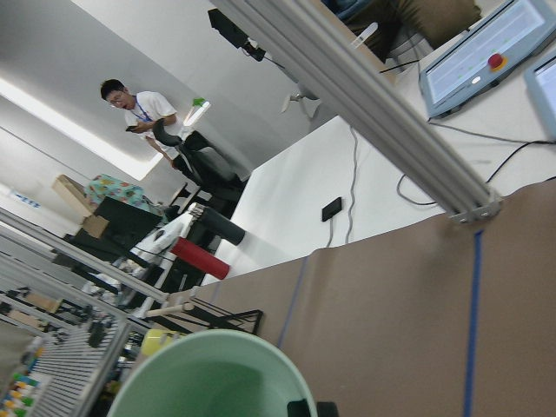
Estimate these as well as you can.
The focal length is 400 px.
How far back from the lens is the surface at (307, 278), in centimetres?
84.4 centimetres from the camera.
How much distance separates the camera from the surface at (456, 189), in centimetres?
Approximately 57.4 centimetres.
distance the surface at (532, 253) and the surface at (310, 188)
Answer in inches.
My estimate is 31.1 inches.
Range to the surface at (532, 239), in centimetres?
51.4 centimetres or so.
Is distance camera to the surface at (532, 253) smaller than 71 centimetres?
Yes.
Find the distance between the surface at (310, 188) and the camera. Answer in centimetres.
I'd say 125.1 centimetres.
